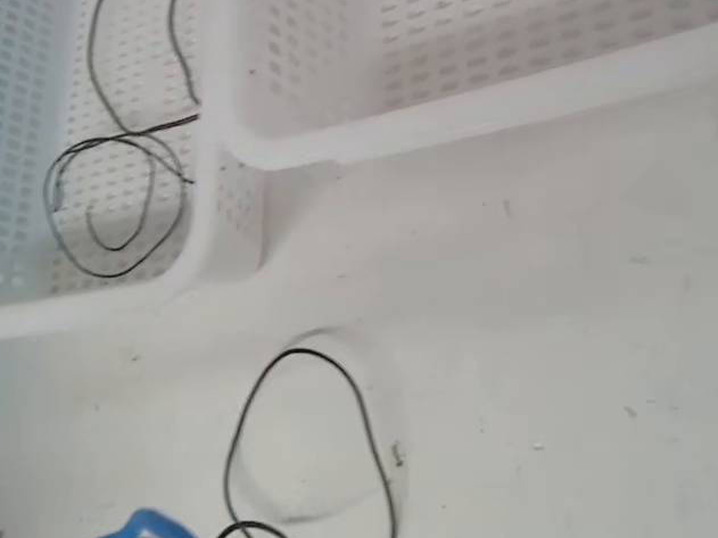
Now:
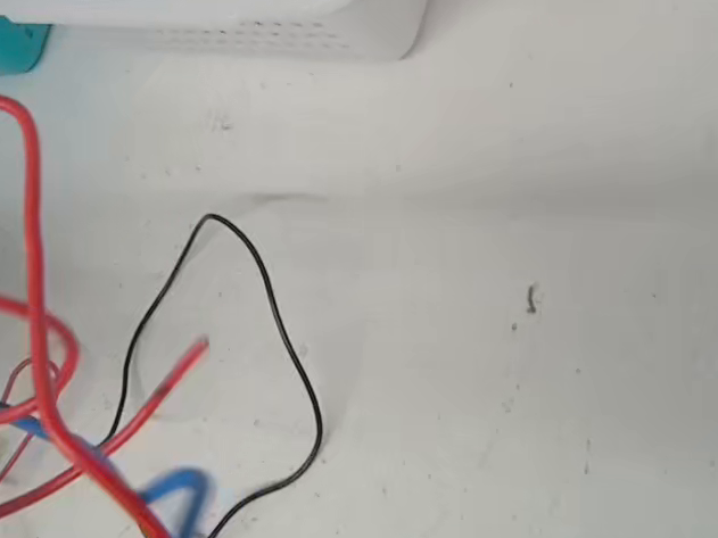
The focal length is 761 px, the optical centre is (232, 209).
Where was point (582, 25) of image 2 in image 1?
[377, 225]
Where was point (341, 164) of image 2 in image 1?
[232, 378]
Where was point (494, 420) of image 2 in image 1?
out of view
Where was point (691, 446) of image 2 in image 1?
out of view
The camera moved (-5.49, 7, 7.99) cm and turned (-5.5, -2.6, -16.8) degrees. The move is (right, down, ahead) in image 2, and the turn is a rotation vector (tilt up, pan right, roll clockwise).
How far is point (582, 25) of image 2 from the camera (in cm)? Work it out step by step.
Match in image 1: (377, 225)
Lens distortion: small, but non-square pixels can throw off triangulation
Depth by eye ≈ 33.5 cm
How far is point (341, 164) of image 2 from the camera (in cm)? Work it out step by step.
Match in image 1: (232, 378)
Lens distortion: small, but non-square pixels can throw off triangulation
Depth by eye ≈ 37.5 cm
